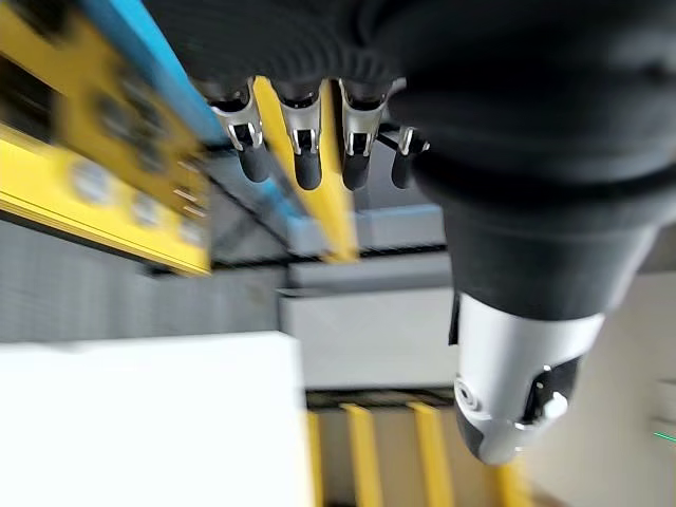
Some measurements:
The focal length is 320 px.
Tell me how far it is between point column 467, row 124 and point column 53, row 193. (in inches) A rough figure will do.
28
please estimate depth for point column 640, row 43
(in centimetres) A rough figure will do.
4
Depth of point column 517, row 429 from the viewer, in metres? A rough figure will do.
0.08
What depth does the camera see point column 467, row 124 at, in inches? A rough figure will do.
2
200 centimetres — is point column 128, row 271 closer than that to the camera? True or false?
true
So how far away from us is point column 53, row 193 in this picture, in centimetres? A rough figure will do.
53
